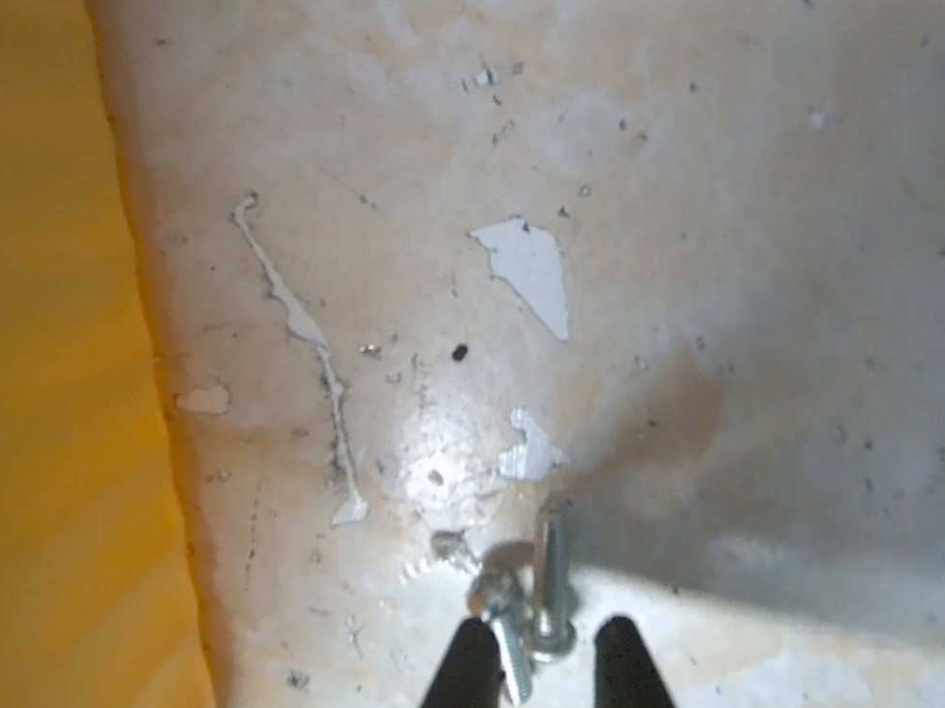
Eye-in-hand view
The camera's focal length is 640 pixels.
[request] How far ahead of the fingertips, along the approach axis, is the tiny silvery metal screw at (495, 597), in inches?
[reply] Roughly 0.6 inches
